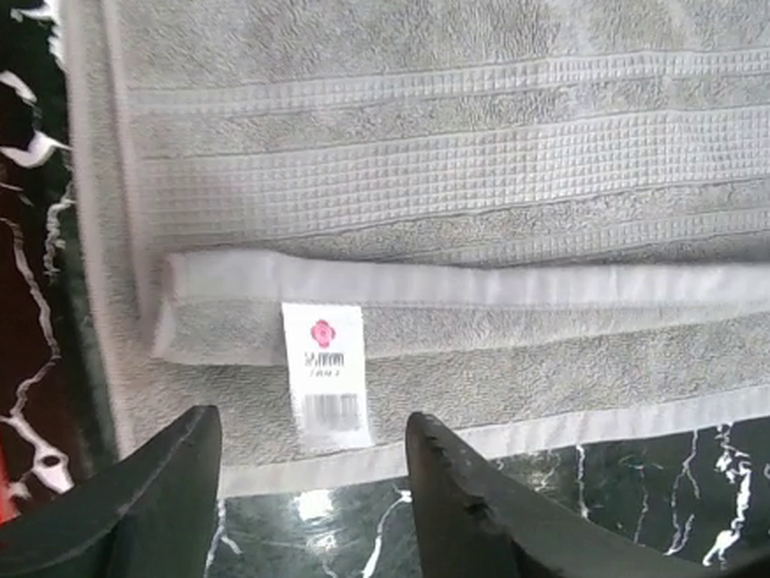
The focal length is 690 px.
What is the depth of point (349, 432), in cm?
27.0
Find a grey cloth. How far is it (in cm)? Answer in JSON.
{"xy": [571, 141], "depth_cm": 26.6}
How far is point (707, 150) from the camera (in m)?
0.286
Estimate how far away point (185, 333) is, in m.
0.247
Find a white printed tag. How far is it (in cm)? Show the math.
Position in the image: (325, 335)
Opposite edges: (321, 305), (334, 449)
Size in the image = √((334 - 321)² + (449 - 305)²) = 145 px
True size ≈ 5.7 cm
Depth = focal length × true size / size in the image = 690 × 5.7 / 145 = 27.1 cm
